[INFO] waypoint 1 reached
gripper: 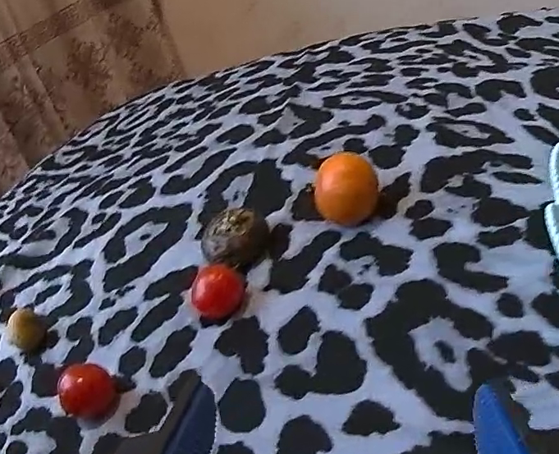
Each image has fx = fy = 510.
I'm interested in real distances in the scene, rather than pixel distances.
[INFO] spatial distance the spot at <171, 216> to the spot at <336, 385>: 197 millimetres.
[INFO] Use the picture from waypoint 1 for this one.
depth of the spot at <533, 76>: 350 millimetres.
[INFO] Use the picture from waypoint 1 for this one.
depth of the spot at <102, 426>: 226 millimetres.
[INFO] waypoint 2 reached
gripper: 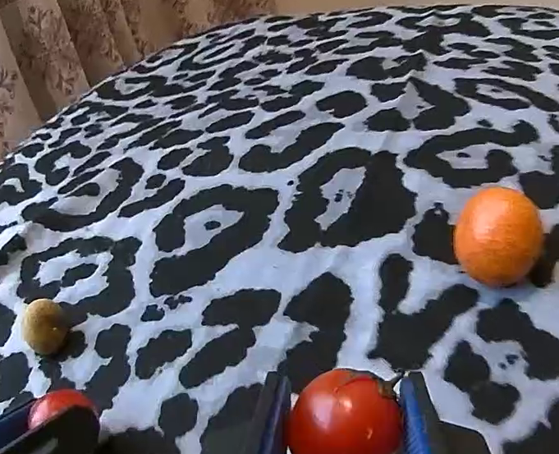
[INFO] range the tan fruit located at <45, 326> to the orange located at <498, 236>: 213 millimetres.
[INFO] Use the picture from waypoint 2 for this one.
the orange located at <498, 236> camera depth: 179 millimetres.
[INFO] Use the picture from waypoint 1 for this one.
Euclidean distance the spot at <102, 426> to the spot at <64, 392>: 25 millimetres.
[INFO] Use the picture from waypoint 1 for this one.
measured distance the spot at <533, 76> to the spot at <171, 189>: 295 millimetres.
